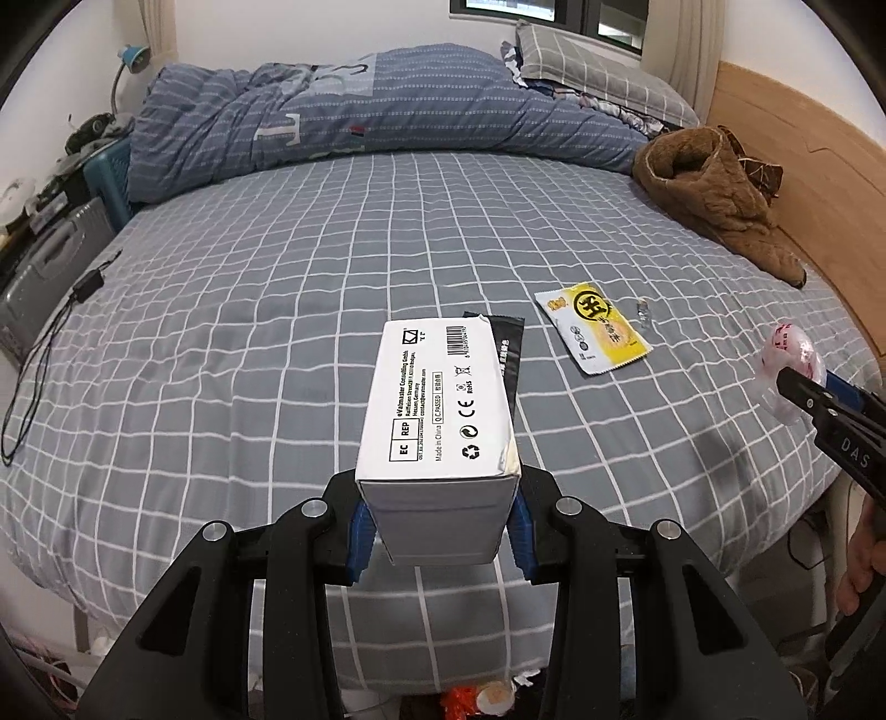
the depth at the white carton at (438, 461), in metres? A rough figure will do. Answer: 0.08 metres.
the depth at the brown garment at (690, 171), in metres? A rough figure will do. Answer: 0.53 metres.
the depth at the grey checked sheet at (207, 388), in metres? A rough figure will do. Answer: 0.26 metres.
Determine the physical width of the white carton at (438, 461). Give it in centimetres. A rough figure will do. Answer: 4 centimetres.
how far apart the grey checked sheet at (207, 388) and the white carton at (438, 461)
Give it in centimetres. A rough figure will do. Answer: 28 centimetres.
